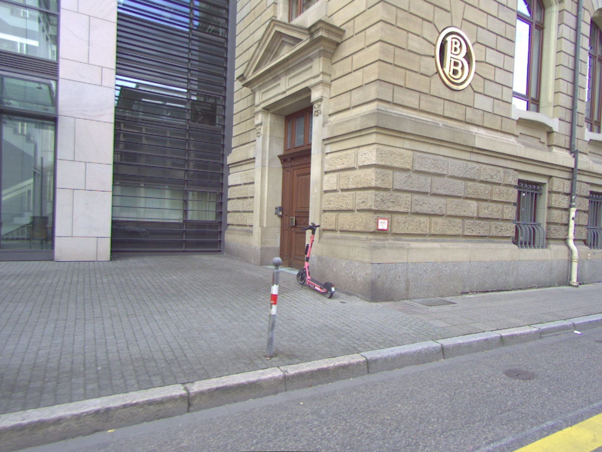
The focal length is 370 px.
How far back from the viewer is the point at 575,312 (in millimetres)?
7005

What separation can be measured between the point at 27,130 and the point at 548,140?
26.2 metres

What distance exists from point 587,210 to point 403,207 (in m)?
8.13

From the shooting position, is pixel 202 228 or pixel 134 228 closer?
pixel 134 228

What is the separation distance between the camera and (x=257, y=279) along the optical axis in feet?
25.5

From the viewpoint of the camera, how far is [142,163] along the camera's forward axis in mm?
10273

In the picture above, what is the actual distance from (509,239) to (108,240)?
1062cm

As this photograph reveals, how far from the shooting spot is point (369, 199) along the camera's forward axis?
677 centimetres

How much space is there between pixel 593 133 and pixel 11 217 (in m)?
28.2

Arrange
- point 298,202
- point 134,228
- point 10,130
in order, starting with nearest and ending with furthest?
point 298,202, point 134,228, point 10,130

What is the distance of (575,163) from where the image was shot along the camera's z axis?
10435mm

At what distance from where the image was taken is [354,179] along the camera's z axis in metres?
7.08

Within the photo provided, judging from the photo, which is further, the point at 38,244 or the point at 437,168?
the point at 38,244

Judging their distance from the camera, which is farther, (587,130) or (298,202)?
(587,130)

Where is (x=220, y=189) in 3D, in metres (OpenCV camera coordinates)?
(-2.56, -1.12, 11.68)

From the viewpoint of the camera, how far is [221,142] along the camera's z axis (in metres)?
11.6

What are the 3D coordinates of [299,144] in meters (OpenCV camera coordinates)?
(-0.05, -2.01, 9.51)

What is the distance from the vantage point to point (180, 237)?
1098cm

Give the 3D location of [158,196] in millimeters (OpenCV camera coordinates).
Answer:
(-4156, -832, 10612)

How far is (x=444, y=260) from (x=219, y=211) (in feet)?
22.4

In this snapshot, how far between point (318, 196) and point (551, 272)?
673 cm

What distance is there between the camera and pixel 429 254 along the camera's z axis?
7.50m

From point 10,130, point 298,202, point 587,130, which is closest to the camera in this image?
point 298,202
